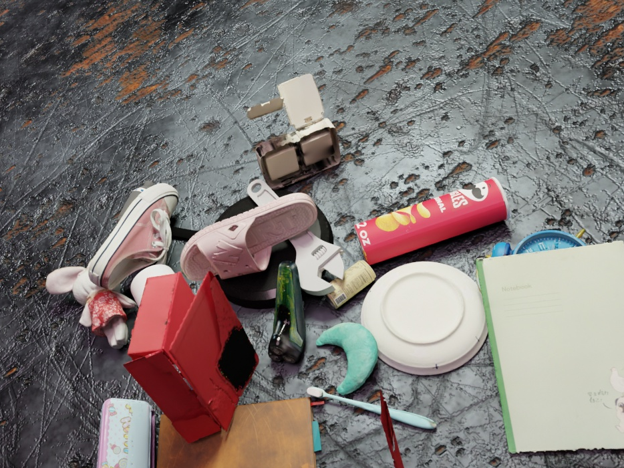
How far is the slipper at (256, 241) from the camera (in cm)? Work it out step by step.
Edge pixels: (181, 270), (317, 213)
Physical span across the view ≈ 23.0 cm
Apparent span = √((317 − 181)² + (270 − 213)²) = 147 px
Focal length ≈ 610 px
Depth = focal length × physical span ÷ apparent span = 610 × 23.0 ÷ 147 = 95.4 cm
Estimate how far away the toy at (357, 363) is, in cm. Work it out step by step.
Edge pixels: (334, 325), (361, 386)
Physical span across the view ≈ 9.7 cm
Apparent span = √((361 − 334)² + (386 − 325)²) = 67 px
Depth = focal length × physical span ÷ apparent span = 610 × 9.7 ÷ 67 = 88.3 cm
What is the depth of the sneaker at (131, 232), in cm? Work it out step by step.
Edge pixels: (172, 186), (109, 289)
Physical span across the view ≈ 20.9 cm
Apparent span = √((172 − 109)² + (289 − 186)²) = 121 px
Depth = focal length × physical span ÷ apparent span = 610 × 20.9 ÷ 121 = 105.4 cm
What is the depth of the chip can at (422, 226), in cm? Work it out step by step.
Edge pixels: (360, 245), (505, 195)
Physical span across the view ≈ 23.6 cm
Apparent span = √((505 − 360)² + (245 − 195)²) = 153 px
Depth = focal length × physical span ÷ apparent span = 610 × 23.6 ÷ 153 = 94.1 cm
